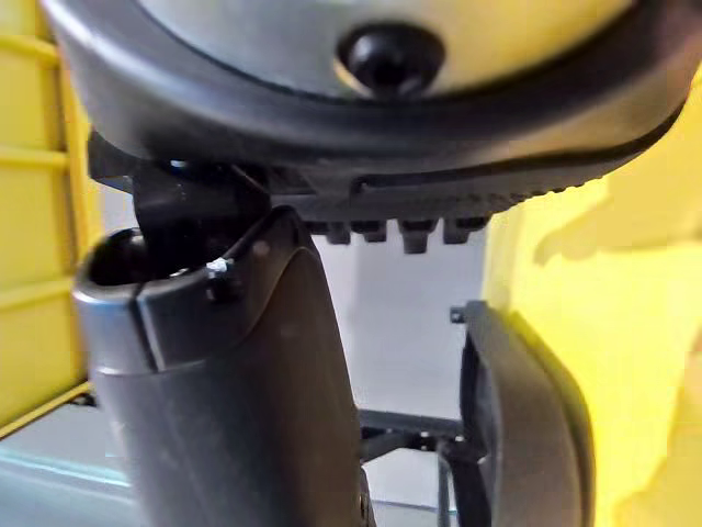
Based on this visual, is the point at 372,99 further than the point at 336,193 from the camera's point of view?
No

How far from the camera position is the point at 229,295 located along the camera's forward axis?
0.160 ft

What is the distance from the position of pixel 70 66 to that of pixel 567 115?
0.081 metres

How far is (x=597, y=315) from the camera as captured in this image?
0.493 feet

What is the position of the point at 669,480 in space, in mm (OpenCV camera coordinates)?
(93, 63, 97)

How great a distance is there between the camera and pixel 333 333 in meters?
0.074

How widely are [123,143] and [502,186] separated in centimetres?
7.6

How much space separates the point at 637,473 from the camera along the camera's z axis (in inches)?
4.42

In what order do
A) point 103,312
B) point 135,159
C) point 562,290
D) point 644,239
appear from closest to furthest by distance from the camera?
point 103,312 < point 135,159 < point 644,239 < point 562,290

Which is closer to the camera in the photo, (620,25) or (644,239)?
(620,25)

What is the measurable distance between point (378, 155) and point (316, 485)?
0.212 ft

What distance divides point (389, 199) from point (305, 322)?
0.034 m

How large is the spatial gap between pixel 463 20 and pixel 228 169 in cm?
4.6

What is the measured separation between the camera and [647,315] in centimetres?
11.7

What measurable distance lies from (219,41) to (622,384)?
6.44 inches

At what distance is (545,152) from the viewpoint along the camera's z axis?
0.059 m

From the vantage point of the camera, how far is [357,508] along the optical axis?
0.085m

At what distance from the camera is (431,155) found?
0.055 metres

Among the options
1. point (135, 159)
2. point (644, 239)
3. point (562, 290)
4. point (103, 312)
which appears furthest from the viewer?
point (562, 290)

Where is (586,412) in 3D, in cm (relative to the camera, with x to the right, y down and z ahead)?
(10.1, 6.4, 14.9)

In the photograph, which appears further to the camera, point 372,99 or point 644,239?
point 644,239

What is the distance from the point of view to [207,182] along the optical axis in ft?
0.205

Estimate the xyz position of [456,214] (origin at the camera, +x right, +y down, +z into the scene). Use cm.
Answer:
(2.6, -1.4, 8.7)
